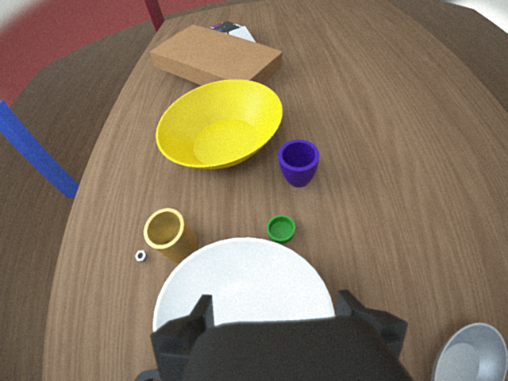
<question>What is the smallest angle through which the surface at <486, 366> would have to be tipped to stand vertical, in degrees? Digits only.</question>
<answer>38</answer>
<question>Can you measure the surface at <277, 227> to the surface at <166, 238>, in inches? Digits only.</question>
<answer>5.1</answer>
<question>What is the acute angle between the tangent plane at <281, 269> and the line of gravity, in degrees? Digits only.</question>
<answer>43</answer>
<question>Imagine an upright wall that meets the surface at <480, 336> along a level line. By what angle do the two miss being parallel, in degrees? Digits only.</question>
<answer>31</answer>
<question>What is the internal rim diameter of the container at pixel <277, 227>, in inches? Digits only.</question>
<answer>1.0</answer>
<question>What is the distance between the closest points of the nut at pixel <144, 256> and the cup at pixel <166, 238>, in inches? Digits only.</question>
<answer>0.9</answer>
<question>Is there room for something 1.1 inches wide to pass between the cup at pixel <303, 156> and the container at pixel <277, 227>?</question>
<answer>yes</answer>
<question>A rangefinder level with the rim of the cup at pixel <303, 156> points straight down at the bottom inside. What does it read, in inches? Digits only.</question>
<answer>1.6</answer>
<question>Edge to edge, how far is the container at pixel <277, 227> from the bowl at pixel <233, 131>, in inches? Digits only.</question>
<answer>2.9</answer>
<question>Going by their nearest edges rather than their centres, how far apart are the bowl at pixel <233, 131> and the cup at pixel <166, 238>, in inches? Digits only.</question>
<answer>2.2</answer>
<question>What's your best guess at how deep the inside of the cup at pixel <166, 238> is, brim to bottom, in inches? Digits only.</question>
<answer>1.9</answer>
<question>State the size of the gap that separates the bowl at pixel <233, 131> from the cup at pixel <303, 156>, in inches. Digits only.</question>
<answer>0.7</answer>
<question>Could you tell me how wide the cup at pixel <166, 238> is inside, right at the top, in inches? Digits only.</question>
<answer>1.5</answer>
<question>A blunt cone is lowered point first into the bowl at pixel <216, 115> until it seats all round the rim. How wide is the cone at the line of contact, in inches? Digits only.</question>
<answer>6.6</answer>
